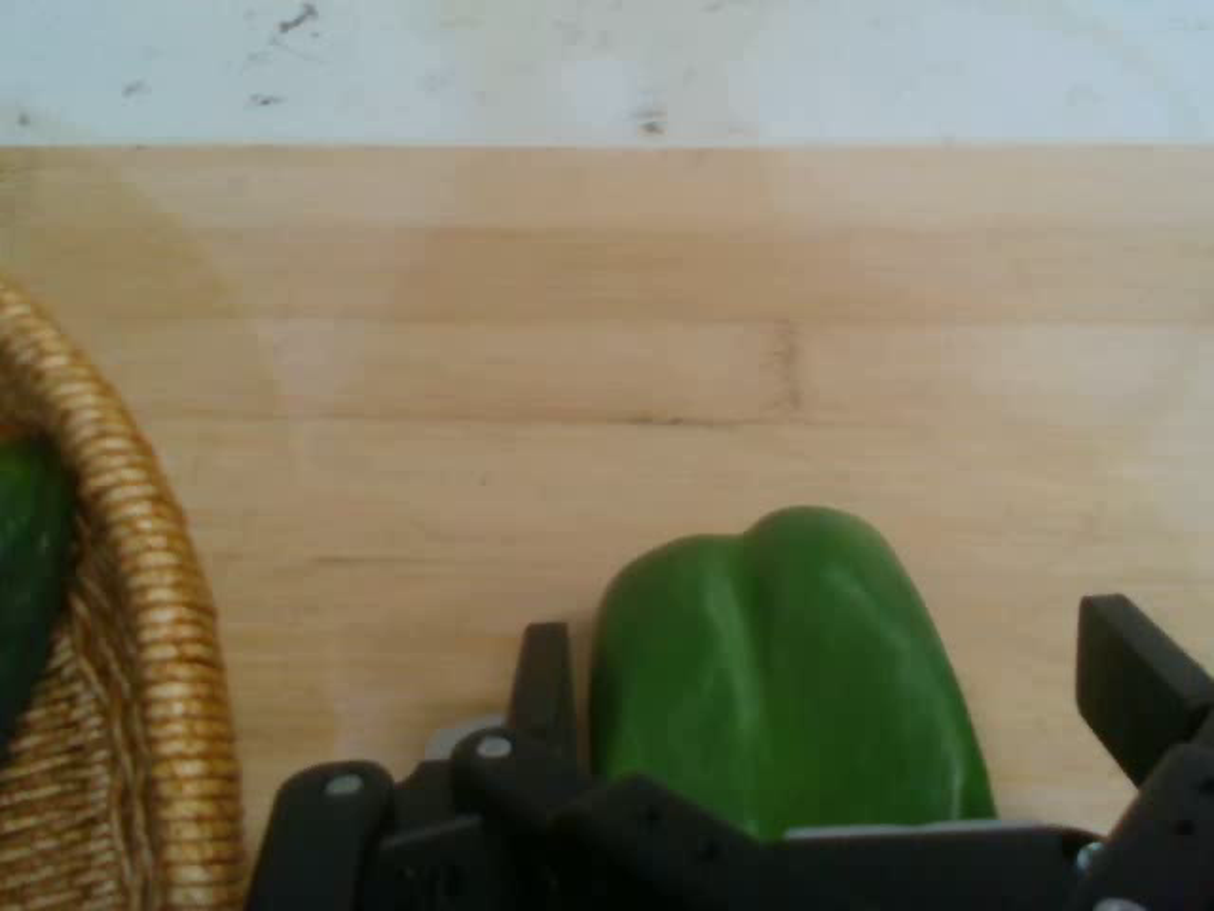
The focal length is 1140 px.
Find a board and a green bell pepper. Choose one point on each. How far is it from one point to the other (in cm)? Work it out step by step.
Board: at (571, 342), depth ≈ 26.4 cm
Green bell pepper: at (788, 665), depth ≈ 17.9 cm
Offset across the image ≈ 6.9 cm
Depth offset = 26.4 - 17.9 = 8.5 cm
Straight-line distance = √(offset across the image² + depth offset²) = √(6.9² + 8.5²) = 10.9 cm
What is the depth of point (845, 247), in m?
0.270
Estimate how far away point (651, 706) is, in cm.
18.0
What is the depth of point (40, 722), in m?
0.233
